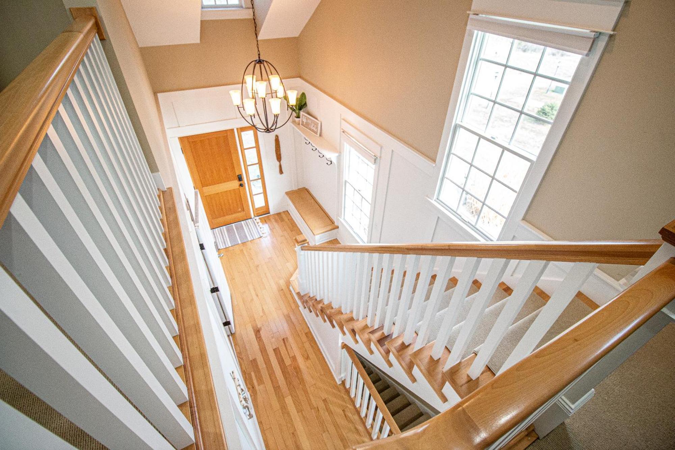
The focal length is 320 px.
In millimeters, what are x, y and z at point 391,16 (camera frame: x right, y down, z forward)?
(522, -2010, 3064)

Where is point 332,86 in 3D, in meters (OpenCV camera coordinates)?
(-0.07, -1.95, 4.48)

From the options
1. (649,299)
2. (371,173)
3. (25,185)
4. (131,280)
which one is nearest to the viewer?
(25,185)

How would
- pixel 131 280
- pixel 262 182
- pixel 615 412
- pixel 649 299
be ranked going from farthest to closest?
pixel 262 182 > pixel 615 412 > pixel 131 280 > pixel 649 299

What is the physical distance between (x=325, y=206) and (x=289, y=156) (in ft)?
4.03

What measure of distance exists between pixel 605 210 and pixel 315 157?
442 cm

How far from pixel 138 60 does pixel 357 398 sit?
4.42m

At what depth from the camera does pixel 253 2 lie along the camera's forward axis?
4.30 m

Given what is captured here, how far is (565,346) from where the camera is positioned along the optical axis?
0.57m

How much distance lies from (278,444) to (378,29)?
14.7 feet

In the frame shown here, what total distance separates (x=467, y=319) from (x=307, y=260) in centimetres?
245

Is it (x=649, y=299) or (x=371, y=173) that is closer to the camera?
(x=649, y=299)

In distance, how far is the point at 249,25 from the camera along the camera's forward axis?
4.57m

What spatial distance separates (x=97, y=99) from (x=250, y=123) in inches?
114

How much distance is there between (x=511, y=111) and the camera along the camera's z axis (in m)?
2.38

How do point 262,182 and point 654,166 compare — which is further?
point 262,182

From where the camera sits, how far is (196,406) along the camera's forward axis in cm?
102

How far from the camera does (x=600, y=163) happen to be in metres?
1.90

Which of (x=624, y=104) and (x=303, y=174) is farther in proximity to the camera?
(x=303, y=174)

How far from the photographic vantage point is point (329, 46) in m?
4.25

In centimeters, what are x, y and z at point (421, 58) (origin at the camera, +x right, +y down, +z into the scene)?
(76, -151, 288)

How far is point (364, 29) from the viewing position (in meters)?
3.51

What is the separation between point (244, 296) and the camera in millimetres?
4941
